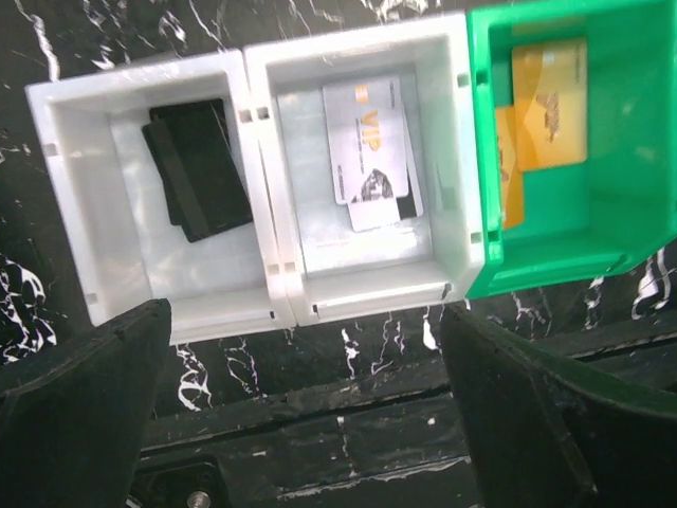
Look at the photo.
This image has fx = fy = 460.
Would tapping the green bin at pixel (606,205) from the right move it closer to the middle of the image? yes
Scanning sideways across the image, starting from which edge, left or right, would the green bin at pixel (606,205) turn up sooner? right
